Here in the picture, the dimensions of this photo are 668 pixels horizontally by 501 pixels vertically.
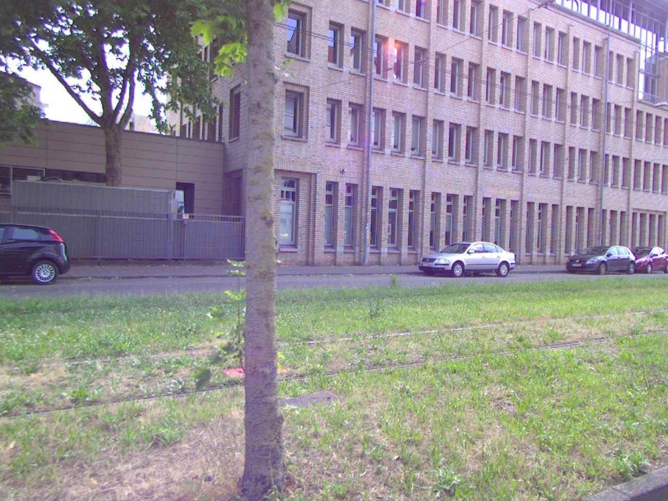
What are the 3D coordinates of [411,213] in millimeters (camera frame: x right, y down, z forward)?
(3905, -1794, 25586)

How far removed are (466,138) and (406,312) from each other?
2090 cm

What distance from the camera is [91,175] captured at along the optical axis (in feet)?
65.8

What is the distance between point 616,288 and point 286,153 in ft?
42.4

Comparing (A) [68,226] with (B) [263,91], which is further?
(A) [68,226]

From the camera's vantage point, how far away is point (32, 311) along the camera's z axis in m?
7.66

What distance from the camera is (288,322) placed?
749cm

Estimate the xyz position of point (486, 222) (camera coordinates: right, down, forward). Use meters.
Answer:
(8.45, -1.49, 28.23)

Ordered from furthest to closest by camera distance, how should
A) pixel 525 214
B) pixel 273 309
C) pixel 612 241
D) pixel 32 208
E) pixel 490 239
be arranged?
pixel 612 241 → pixel 525 214 → pixel 490 239 → pixel 32 208 → pixel 273 309

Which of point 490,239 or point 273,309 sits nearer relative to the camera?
point 273,309

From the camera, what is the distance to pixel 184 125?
2804 centimetres

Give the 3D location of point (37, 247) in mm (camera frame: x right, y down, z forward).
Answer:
(-7341, -74, 12378)

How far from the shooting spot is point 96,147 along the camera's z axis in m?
20.1

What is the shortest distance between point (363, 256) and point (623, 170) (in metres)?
23.0

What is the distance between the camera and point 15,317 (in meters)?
7.27

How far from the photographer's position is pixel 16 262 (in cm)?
1228

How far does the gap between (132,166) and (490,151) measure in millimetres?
18505

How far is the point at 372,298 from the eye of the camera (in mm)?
10564

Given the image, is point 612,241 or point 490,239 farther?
point 612,241

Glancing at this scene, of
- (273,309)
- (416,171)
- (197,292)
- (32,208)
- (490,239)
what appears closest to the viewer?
(273,309)

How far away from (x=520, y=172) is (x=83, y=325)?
27.1m

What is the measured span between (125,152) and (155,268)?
6.69 m

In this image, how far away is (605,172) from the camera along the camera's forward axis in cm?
3427
